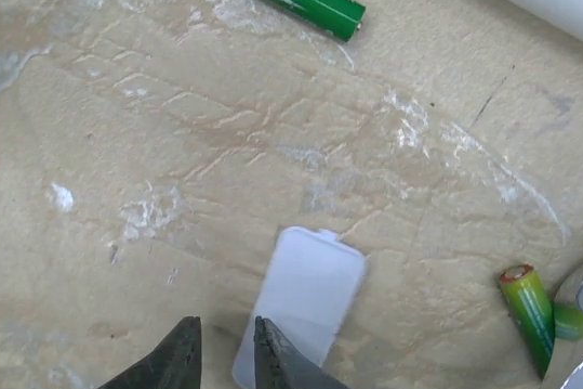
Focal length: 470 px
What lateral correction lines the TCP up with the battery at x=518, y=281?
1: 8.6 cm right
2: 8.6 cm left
1
